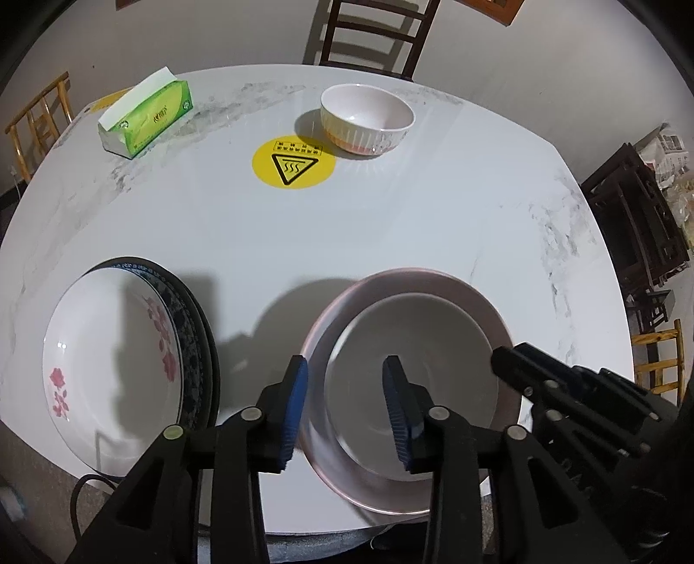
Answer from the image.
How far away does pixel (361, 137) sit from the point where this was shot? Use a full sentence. Measured from the camera, pixel (361, 137) is 249 millimetres away.
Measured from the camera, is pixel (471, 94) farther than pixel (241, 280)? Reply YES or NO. YES
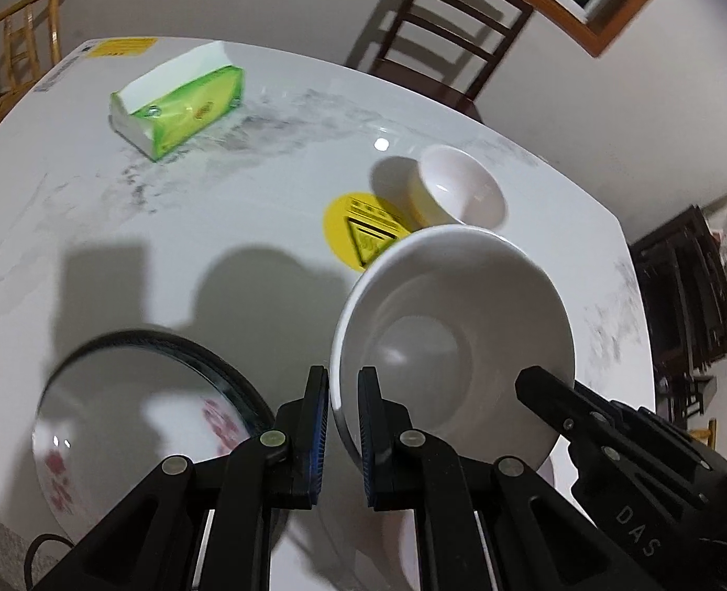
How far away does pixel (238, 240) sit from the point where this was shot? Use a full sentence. Measured from the camera, pixel (238, 240) is 266 millimetres away.
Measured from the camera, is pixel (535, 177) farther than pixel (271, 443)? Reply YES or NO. YES
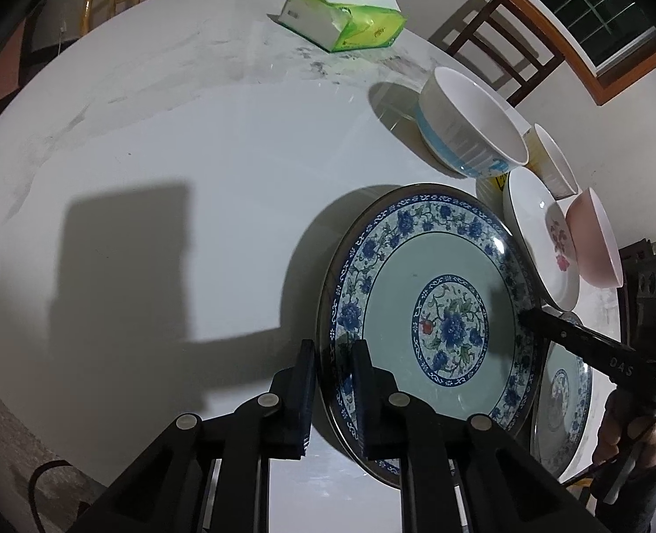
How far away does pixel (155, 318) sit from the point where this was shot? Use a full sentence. Measured from the camera, pixel (155, 318) is 111 millimetres away.
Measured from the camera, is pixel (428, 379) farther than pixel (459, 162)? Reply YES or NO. NO
